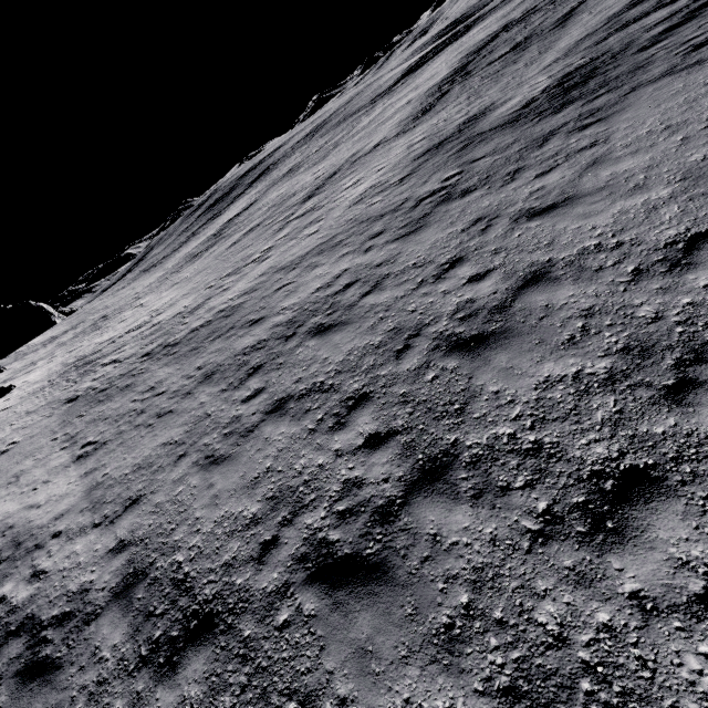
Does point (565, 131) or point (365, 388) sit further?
point (565, 131)

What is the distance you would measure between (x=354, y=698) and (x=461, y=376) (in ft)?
14.0

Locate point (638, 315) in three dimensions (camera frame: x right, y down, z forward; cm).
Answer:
(400, -54, 496)

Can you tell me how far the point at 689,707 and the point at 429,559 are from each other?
2.25 metres

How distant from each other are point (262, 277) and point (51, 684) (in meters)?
13.6

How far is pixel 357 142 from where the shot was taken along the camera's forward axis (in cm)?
2903

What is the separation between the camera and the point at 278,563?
5.16 m

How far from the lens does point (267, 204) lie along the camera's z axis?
35.1 meters

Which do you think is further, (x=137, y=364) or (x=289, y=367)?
(x=137, y=364)

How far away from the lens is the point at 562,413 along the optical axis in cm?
459

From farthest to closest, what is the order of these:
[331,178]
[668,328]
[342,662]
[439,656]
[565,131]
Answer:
[331,178], [565,131], [668,328], [342,662], [439,656]

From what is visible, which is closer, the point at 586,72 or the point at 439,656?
the point at 439,656

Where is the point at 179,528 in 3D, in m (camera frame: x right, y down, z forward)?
(-3.31, 3.31, 6.72)

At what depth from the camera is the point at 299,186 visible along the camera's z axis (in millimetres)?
31031

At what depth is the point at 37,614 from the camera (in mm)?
6812

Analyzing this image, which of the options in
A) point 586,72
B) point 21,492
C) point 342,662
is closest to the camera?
point 342,662

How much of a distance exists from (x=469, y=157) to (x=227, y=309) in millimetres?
11066

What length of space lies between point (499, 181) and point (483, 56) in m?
21.0

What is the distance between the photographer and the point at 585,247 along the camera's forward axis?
6441 millimetres

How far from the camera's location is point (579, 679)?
9.75 ft

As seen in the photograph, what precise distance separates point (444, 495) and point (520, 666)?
1.78 m

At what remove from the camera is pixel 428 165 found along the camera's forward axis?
1459cm

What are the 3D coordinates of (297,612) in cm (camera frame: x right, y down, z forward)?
(-73, 332, 455)
